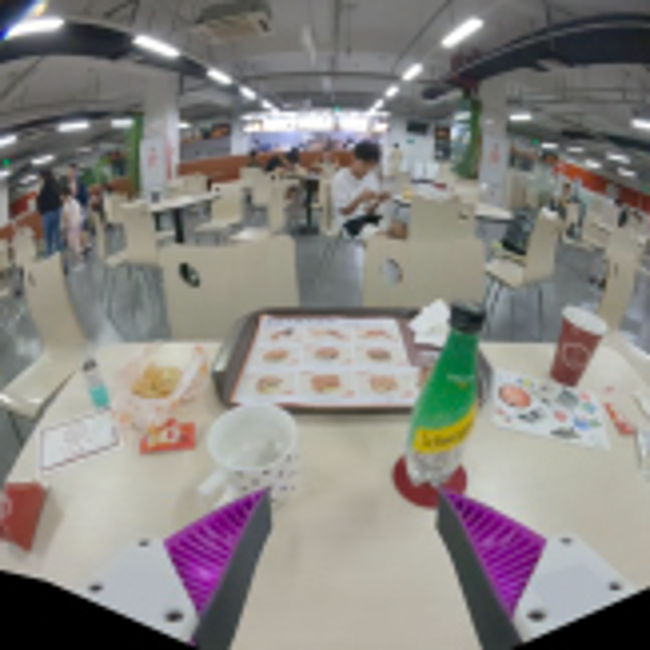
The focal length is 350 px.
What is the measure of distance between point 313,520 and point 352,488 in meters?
0.061

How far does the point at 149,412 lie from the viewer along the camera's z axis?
418 millimetres

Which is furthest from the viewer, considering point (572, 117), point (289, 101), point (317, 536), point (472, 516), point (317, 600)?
point (289, 101)

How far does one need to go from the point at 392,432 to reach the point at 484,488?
0.139 m

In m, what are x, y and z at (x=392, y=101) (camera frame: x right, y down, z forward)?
(1.301, -4.872, 6.248)

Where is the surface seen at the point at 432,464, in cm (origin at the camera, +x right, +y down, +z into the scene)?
(9.3, 12.0, 27.5)

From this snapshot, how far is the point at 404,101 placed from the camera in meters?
6.192

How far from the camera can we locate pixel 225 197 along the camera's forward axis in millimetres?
3168

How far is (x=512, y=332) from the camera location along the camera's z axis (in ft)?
7.243

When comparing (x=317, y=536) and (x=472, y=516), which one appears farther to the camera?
(x=317, y=536)

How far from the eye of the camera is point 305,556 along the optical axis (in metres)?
0.280

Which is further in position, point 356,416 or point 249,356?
point 249,356

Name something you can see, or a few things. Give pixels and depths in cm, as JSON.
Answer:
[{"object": "pale table", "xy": [340, 560], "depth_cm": 27.5}, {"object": "green bottle", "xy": [448, 400], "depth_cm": 24.7}, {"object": "red cup", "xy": [576, 344], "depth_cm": 45.8}, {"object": "white tray", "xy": [328, 360], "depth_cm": 56.4}, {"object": "sticker sheet", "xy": [548, 412], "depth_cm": 44.2}, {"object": "white mug", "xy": [257, 444], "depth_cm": 36.5}]

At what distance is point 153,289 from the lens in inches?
114.76

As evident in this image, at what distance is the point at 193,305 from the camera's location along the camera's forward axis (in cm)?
83.5

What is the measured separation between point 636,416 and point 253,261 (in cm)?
88.1

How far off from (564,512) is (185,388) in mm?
510

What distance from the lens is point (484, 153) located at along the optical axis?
5.271 m
